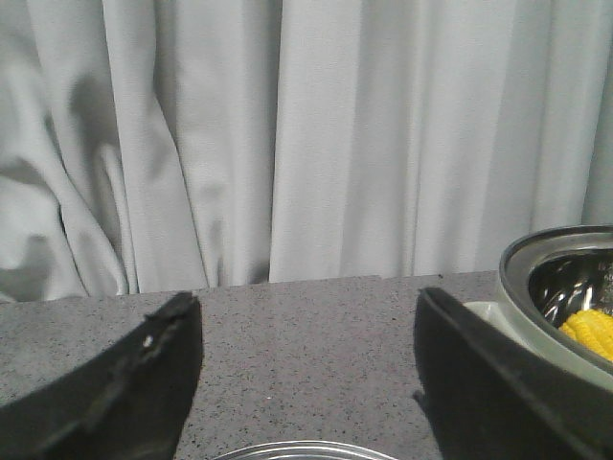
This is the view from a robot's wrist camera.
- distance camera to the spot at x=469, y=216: 23 inches.
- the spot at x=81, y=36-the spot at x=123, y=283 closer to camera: The spot at x=81, y=36.
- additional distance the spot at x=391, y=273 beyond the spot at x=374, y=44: 4 inches.
